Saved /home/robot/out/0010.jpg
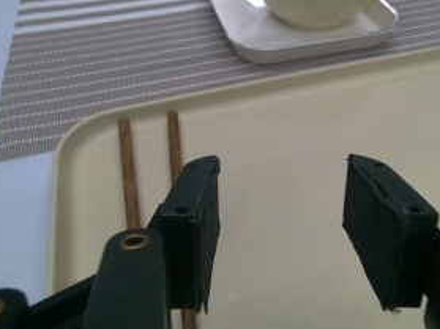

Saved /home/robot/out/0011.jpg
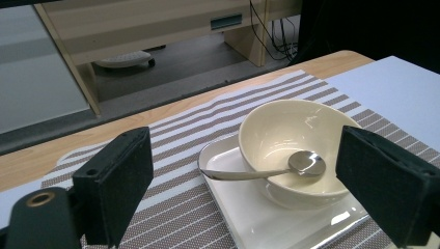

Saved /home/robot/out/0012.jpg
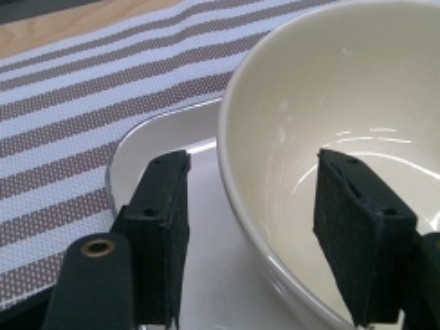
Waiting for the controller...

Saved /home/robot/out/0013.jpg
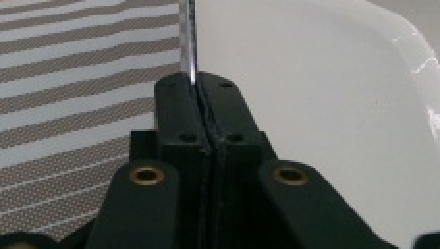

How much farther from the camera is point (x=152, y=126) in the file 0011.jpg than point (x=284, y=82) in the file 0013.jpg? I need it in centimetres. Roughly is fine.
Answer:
18 cm
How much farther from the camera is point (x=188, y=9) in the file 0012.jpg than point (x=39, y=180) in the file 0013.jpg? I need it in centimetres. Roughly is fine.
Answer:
4 cm
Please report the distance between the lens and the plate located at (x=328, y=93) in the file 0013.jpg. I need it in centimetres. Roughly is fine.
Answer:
about 17 cm
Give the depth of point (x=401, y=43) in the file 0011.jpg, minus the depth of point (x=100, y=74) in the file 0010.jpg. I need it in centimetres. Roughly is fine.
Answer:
80 cm
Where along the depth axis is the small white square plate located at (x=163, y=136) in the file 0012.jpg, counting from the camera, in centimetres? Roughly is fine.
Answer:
about 18 cm
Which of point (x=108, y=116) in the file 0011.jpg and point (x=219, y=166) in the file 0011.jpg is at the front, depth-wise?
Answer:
point (x=219, y=166) in the file 0011.jpg
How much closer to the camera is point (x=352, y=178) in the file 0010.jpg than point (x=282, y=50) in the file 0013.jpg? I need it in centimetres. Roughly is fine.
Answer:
7 cm
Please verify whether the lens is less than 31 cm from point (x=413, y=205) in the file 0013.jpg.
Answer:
yes
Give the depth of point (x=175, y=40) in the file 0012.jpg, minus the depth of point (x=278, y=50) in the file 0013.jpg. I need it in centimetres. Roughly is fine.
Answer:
6 cm
